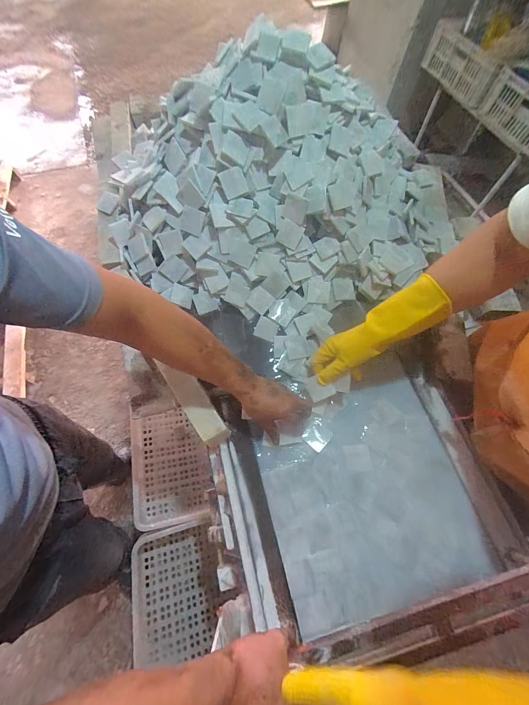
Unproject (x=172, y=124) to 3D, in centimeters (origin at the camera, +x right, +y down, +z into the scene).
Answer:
(-17.5, -43.5, 53.1)

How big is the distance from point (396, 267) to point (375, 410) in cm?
30.8

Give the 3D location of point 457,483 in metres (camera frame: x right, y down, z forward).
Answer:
(0.350, 0.238, 0.505)

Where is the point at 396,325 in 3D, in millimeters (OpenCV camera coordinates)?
(217, -45, 458)

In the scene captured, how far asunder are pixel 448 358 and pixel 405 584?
1.331ft

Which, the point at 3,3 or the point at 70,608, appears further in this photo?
the point at 3,3

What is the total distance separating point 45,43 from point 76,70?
14.8cm

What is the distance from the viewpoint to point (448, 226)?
63.7 cm

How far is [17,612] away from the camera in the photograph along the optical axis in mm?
409

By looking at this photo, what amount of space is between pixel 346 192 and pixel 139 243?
43.4cm

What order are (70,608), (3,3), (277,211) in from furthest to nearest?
(3,3), (70,608), (277,211)

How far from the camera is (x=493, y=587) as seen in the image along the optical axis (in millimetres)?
359

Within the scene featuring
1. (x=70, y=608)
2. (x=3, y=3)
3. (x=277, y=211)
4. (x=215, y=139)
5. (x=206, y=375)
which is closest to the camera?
(x=206, y=375)

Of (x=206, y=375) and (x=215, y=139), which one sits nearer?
(x=206, y=375)

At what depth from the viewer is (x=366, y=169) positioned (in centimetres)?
54.7

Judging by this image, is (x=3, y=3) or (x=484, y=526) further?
(x=3, y=3)

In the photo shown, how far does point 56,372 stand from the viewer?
4.055ft

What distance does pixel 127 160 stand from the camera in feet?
2.042

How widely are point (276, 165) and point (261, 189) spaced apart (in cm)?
5.1

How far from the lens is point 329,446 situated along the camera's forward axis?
0.542 m

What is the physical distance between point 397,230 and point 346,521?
596 mm

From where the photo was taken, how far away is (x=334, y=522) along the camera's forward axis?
0.493 metres

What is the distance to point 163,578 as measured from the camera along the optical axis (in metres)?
0.898
